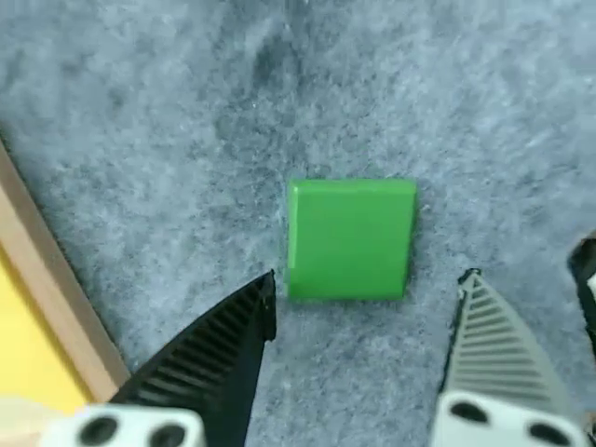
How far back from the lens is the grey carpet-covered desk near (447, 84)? 11.4 cm
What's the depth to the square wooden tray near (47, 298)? 13.0 cm
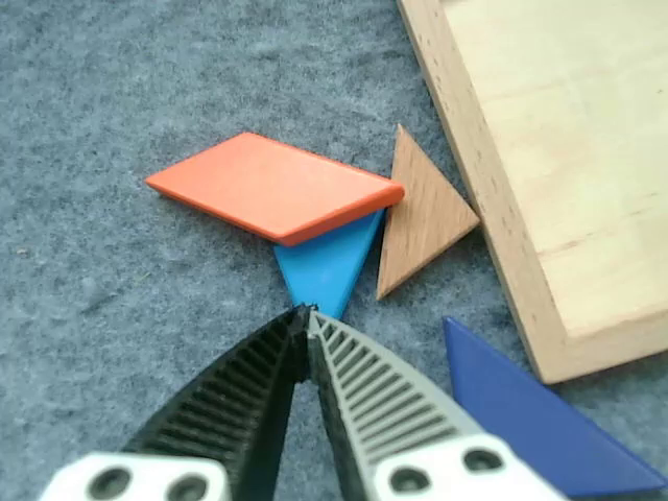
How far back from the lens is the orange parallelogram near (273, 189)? 12.1 cm
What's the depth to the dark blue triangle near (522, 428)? 11.2 cm
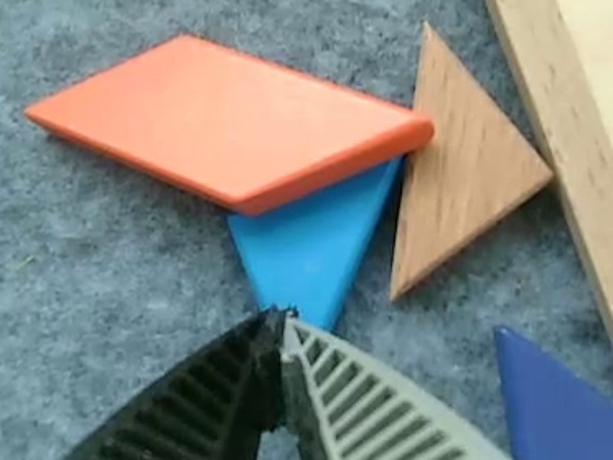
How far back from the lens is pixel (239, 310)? 13.4 cm
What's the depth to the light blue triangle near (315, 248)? 12.4 cm
